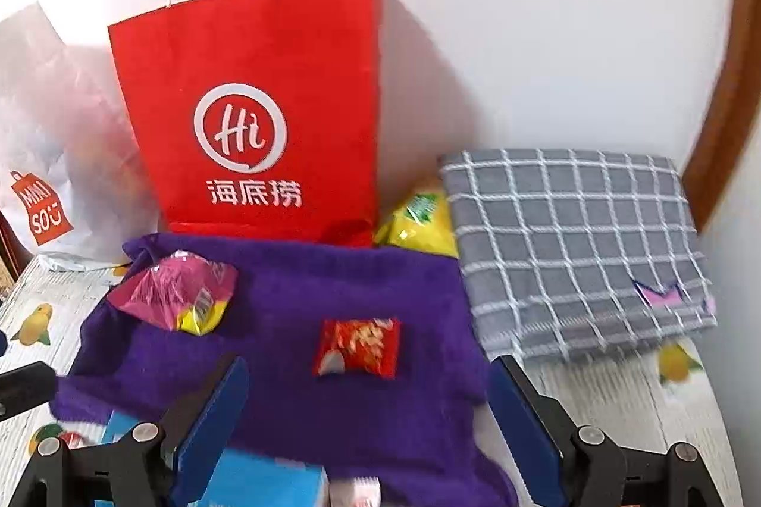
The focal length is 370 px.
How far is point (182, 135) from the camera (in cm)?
27.9
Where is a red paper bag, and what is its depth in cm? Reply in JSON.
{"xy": [259, 113], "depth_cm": 26.4}
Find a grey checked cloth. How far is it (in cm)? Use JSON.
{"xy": [574, 250], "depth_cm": 32.9}
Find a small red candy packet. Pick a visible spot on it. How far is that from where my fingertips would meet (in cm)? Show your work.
Where the fingertips would meet: pixel (370, 363), depth ≈ 12.9 cm
Small red candy packet: pixel (358, 349), depth ≈ 28.0 cm
Ahead = object depth - fingertip depth = 28.0 - 12.9 = 15.1 cm
Right of the fingertips ≈ -0.8 cm
Down from the fingertips ≈ 3.1 cm
Distance = sqrt(ahead^2 + right^2 + down^2) = sqrt(15.1^2 + (-0.8)^2 + 3.1^2) = 15.4 cm
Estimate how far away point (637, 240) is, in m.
0.335
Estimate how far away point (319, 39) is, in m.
0.225
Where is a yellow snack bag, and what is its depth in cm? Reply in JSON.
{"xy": [419, 221], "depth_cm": 35.6}
